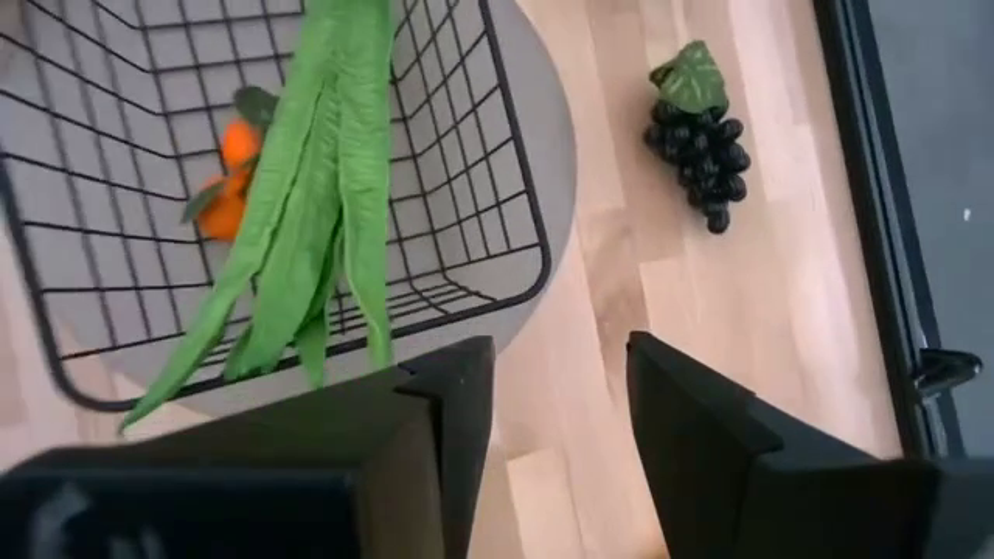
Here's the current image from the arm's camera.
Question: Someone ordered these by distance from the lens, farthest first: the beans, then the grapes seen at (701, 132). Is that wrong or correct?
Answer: Wrong.

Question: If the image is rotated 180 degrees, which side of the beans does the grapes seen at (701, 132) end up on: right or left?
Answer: Left.

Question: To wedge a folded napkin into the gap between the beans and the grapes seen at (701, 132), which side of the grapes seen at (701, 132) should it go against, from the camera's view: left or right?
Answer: Left.

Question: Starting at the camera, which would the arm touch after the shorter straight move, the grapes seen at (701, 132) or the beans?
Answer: The beans.

